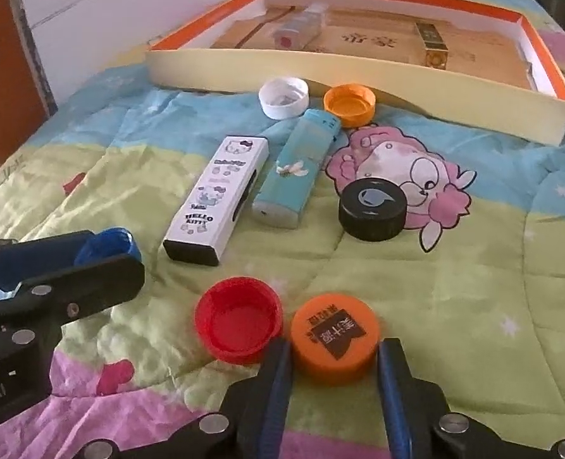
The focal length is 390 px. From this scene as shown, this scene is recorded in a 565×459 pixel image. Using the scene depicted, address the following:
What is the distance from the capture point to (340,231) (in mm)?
167

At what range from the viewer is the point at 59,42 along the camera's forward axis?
28.9cm

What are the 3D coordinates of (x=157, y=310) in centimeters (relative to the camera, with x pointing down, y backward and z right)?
(3.1, -14.8, -5.0)

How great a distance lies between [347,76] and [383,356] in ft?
0.58

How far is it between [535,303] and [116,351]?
166 millimetres

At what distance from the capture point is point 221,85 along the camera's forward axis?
0.26 metres

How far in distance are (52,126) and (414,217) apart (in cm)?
28.5

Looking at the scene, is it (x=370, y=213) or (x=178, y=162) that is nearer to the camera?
(x=370, y=213)

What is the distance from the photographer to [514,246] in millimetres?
150

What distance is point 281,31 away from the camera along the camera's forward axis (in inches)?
11.48

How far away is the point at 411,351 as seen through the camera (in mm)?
124

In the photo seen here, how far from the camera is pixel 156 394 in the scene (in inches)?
4.92

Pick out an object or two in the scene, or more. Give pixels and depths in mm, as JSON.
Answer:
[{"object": "red cap", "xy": [238, 318], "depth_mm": 138}, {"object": "orange labelled lid", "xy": [336, 336], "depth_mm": 120}]

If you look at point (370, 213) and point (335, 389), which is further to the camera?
point (370, 213)

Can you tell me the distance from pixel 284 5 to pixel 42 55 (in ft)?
0.91

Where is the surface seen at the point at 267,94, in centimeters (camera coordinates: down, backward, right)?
(-8.6, -23.9, -1.1)

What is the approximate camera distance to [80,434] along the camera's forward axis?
0.376 feet

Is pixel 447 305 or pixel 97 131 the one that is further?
pixel 97 131
